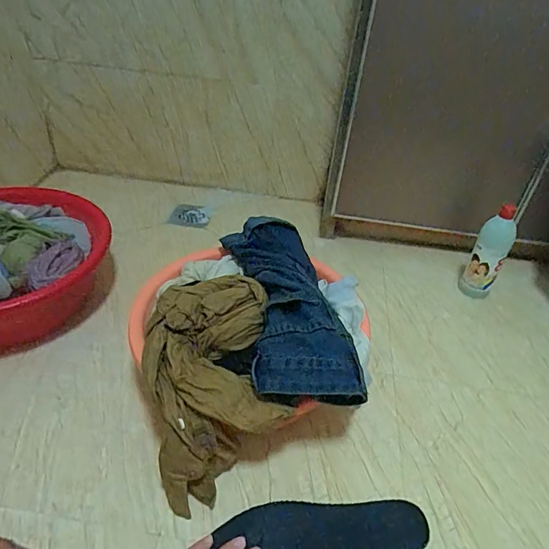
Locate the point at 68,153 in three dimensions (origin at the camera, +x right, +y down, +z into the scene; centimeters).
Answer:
(-57.5, -33.7, 121.1)

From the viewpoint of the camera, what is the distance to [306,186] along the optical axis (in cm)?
113.5

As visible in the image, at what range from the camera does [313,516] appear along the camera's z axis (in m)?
0.535

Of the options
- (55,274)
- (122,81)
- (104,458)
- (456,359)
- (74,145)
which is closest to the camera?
(104,458)

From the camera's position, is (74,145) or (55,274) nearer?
(55,274)

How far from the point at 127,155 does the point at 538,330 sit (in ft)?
3.552

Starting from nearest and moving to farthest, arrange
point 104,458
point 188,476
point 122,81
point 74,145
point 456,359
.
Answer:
1. point 188,476
2. point 104,458
3. point 456,359
4. point 122,81
5. point 74,145

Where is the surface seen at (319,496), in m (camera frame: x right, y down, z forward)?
(0.057, 0.283, 0.553)

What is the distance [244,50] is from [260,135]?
0.644 feet

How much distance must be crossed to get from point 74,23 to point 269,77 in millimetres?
425

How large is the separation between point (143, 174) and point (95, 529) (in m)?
0.942

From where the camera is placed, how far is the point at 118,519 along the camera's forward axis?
531 mm

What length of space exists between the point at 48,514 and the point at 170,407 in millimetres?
210

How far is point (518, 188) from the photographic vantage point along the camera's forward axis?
879 mm

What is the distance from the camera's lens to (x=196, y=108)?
1.085 metres

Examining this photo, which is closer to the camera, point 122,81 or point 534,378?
point 534,378

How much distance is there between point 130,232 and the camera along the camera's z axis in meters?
0.973

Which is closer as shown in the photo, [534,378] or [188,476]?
[188,476]

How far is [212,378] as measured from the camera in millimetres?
516

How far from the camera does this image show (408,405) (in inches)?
26.73

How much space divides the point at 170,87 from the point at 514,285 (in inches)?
35.83

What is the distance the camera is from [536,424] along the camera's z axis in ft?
2.200

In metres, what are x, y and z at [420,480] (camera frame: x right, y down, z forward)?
(0.195, 0.276, 0.581)
